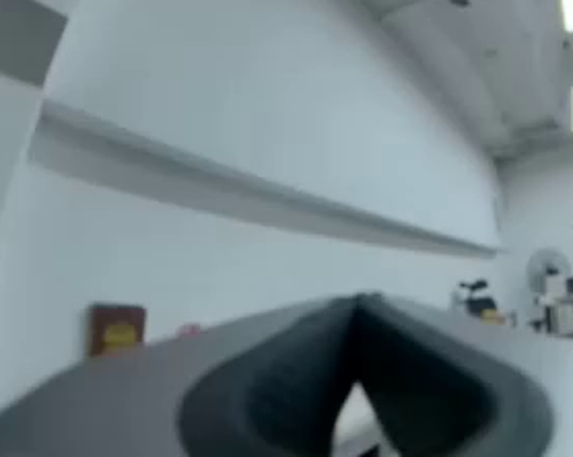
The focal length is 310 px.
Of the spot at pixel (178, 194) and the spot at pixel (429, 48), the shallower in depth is the spot at pixel (178, 194).
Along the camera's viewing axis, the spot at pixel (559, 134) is 10.9 ft out.
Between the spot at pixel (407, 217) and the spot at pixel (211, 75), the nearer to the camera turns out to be the spot at pixel (211, 75).
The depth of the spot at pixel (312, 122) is 4.5 ft.
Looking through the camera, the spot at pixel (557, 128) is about 10.5 ft away.
